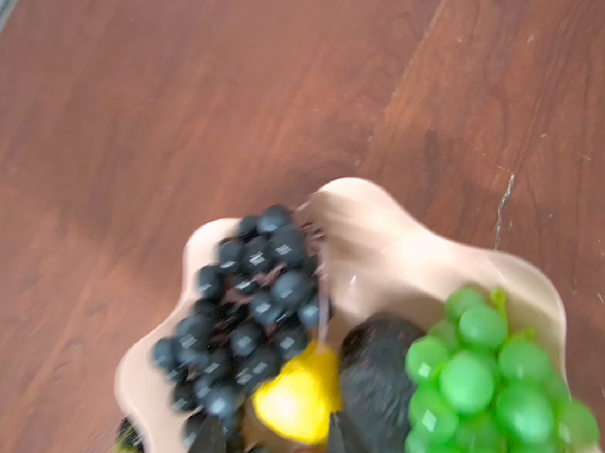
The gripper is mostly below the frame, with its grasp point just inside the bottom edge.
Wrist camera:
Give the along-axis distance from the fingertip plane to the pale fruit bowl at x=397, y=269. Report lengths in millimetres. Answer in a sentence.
To be level with the pale fruit bowl, the gripper must still advance 122 mm.
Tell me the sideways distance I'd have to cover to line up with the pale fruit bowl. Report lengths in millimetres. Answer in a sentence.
The lateral move that lines the hand up with the pale fruit bowl is 73 mm to the right.
